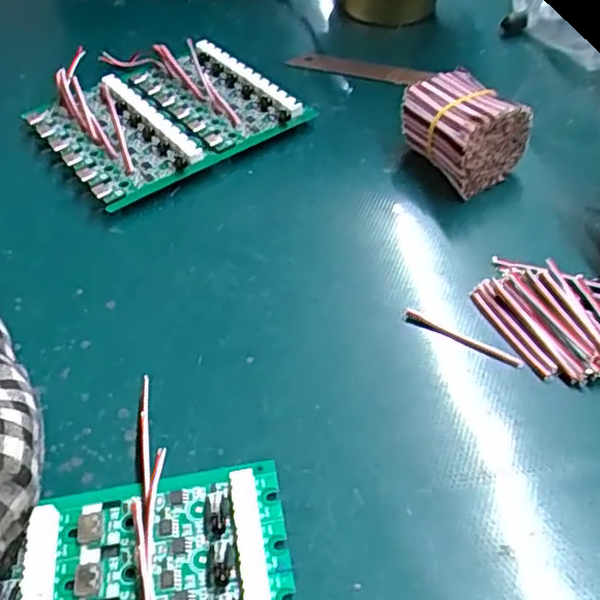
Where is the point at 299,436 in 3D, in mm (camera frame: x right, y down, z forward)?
(0, 48, 225)

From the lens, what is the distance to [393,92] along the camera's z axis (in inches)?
14.26

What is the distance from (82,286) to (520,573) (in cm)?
20.2

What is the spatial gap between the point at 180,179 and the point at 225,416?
135mm

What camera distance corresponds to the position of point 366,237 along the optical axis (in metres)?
0.291

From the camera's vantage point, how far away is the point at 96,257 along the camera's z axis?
0.291 meters

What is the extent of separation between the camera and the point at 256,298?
27.1 cm

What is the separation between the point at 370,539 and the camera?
0.657ft

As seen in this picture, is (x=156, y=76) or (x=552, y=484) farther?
(x=156, y=76)

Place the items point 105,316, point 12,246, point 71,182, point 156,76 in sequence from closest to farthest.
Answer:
point 105,316
point 12,246
point 71,182
point 156,76

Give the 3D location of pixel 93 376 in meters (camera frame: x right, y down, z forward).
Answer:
(-0.079, 0.029, 0.246)

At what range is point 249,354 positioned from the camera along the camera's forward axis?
24.9 centimetres

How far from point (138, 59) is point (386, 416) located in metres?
0.267

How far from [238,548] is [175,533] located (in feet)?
0.071

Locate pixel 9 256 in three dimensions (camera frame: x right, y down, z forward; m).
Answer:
(-0.131, -0.020, 0.289)

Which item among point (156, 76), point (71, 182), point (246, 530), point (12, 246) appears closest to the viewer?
point (246, 530)

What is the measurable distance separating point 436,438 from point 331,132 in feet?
0.613

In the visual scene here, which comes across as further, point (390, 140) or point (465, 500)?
point (390, 140)

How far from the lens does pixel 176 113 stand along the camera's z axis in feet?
1.127

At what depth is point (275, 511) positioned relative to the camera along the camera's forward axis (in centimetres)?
20.5

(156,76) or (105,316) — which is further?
(156,76)

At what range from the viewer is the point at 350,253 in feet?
0.938

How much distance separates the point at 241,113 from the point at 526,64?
19.0 centimetres
